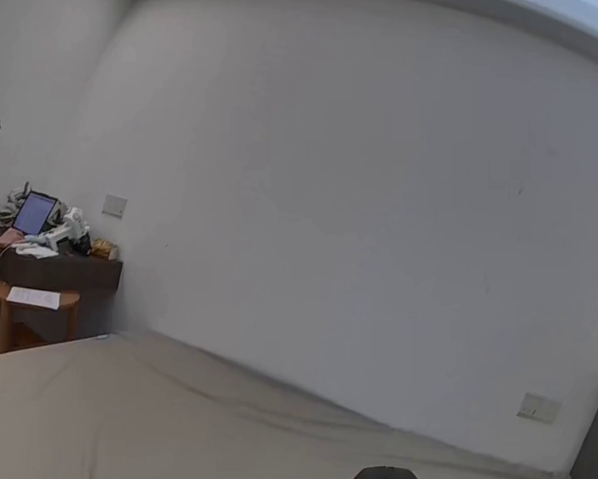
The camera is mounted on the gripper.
Let me know the depth of the point at (352, 174).
(1) 1.0 m (2) 2.1 m (3) 1.4 m (4) 3.0 m
Answer: 3
Any idea how far the point at (352, 174) is from the point at (114, 352)?
(1) 1.1 m (2) 0.1 m (3) 0.5 m (4) 0.3 m
Answer: 1
distance from camera to the point at (582, 343)?
(1) 1.0 m (2) 4.5 m (3) 9.4 m (4) 2.1 m
Answer: 1
is the point at (588, 450) further away than 0.4 m from cam
(1) No (2) Yes
Answer: 2
Distance between the point at (428, 164) and the point at (588, 450) please
(1) 2.3 m (2) 1.3 m (3) 0.7 m (4) 0.4 m
Answer: 2
At what distance from the camera does the point at (428, 164) appear?
(1) 1.3 m (2) 2.7 m
Answer: 1
quick q: the point at (269, 286) farther from cam than the point at (140, 183)?
(1) Yes (2) No
Answer: 2
